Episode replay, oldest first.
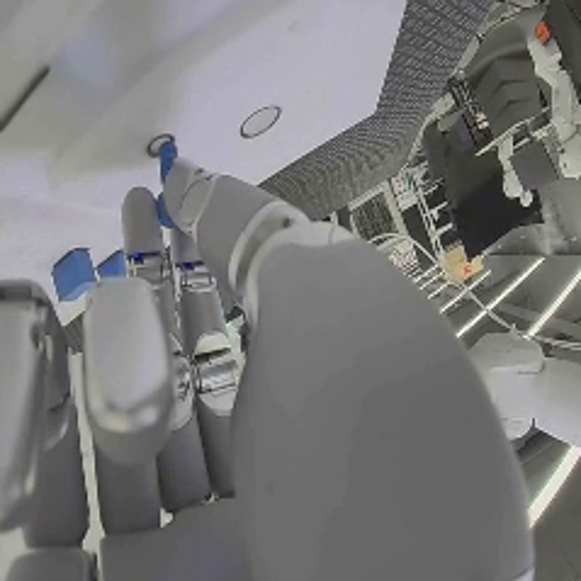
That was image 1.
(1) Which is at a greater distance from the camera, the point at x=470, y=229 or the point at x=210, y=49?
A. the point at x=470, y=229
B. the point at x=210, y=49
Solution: A
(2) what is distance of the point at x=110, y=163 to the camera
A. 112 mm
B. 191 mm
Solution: A
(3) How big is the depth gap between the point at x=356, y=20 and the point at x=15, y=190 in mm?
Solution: 28 mm
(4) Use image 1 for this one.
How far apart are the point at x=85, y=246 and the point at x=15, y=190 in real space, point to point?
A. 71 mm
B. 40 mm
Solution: A
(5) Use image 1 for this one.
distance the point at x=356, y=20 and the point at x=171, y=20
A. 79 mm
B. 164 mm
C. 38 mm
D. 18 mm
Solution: A
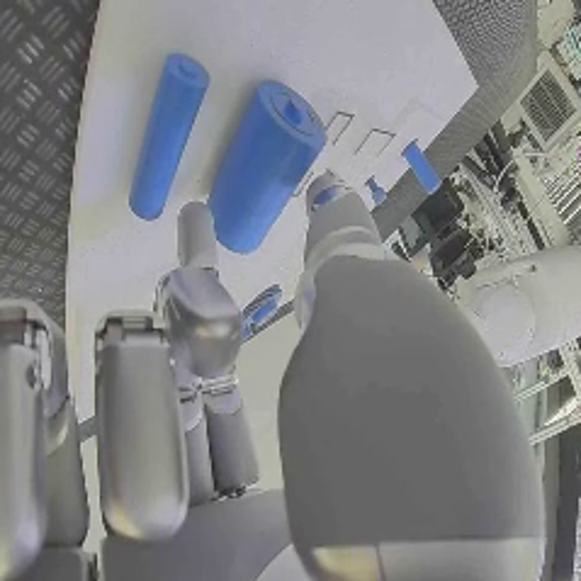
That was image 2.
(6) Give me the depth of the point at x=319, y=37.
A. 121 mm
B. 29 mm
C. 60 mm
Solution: A
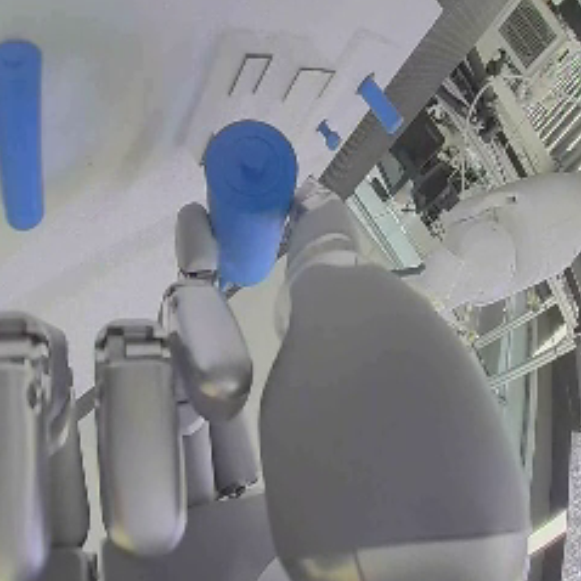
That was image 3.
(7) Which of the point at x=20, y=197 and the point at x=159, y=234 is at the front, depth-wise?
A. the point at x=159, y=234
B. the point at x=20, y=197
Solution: B
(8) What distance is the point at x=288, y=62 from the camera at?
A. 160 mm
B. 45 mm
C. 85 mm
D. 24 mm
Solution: A
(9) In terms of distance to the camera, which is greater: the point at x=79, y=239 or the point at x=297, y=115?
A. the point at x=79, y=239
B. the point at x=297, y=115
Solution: B
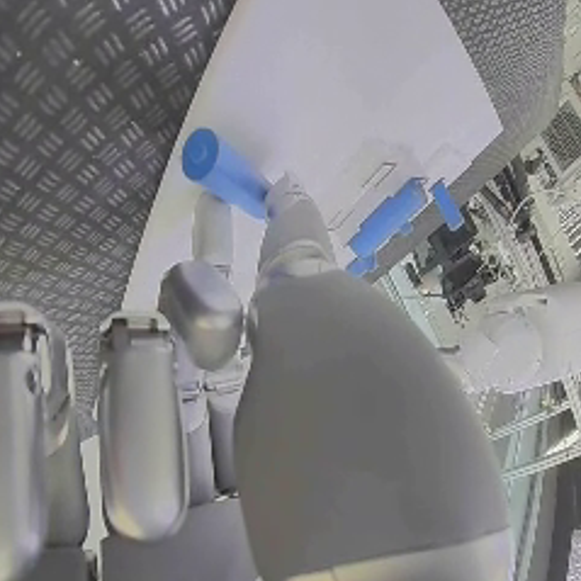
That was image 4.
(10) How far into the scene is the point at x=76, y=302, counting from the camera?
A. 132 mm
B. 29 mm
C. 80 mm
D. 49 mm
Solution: A
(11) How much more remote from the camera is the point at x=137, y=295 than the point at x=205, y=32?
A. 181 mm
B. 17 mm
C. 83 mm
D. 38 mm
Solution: C
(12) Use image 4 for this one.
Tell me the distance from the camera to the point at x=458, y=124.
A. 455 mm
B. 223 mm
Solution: B
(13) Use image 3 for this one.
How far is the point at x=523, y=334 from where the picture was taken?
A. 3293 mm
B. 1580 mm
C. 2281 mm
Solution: C
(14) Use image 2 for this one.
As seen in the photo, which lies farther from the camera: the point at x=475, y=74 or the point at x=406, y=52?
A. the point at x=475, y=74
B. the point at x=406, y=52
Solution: A
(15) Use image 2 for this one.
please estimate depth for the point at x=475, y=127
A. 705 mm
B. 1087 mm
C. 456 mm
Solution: C
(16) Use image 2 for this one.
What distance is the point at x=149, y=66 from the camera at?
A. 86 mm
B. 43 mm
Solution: A
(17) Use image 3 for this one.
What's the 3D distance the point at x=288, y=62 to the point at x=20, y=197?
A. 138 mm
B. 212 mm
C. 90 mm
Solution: A
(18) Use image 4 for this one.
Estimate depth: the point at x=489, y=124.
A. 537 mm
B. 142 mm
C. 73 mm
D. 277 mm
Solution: D
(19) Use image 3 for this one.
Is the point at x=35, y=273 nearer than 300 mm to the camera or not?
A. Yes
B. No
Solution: A
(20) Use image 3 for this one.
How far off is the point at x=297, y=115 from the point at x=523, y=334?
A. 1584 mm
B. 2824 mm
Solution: B
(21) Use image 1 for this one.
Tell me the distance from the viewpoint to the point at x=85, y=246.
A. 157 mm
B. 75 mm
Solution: A
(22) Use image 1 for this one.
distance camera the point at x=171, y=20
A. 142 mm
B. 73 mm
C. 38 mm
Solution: B
